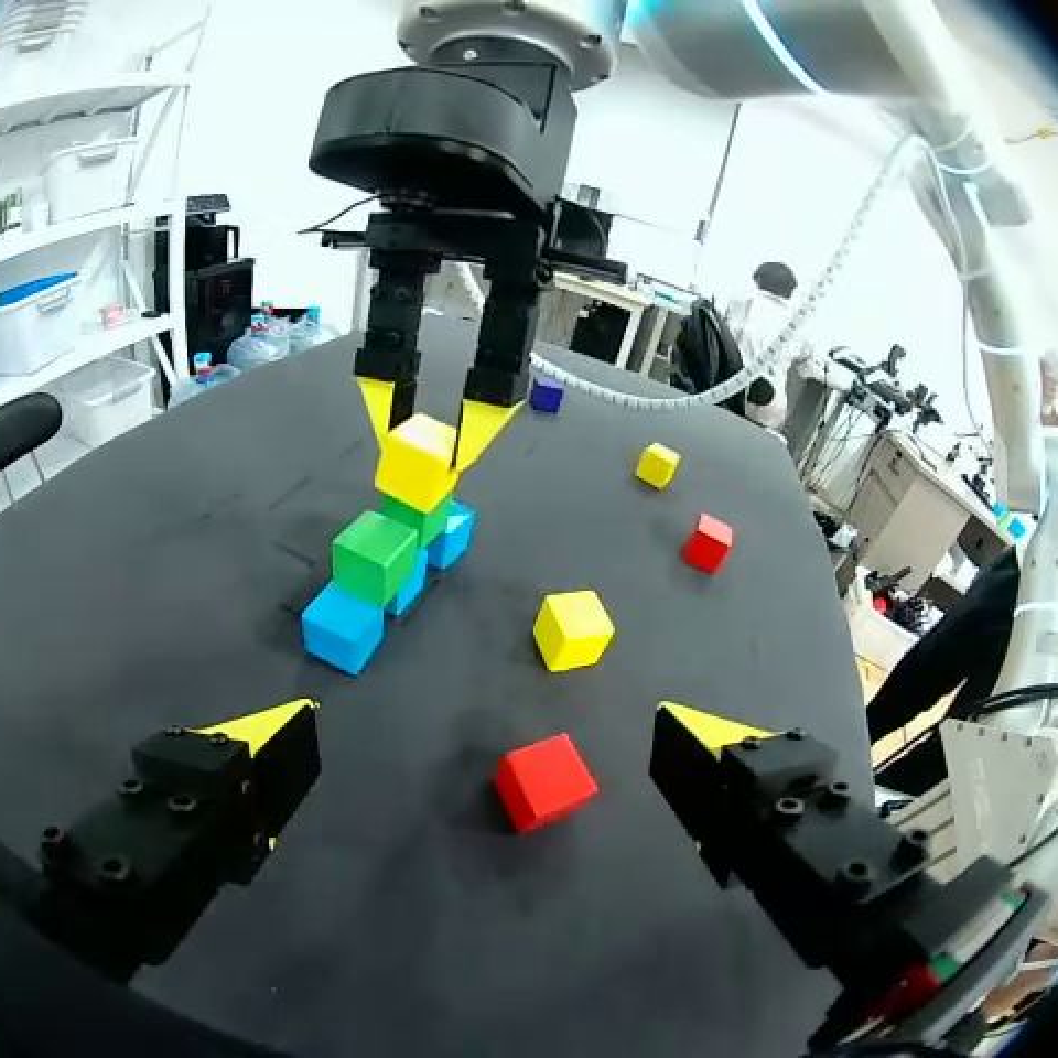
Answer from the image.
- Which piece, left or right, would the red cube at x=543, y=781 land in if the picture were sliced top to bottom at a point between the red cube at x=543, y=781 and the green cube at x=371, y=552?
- right
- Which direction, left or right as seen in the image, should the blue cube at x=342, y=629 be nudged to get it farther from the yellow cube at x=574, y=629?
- left
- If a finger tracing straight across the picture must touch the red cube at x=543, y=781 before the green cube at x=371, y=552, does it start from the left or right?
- right
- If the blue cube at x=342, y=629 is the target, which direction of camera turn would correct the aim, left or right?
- left
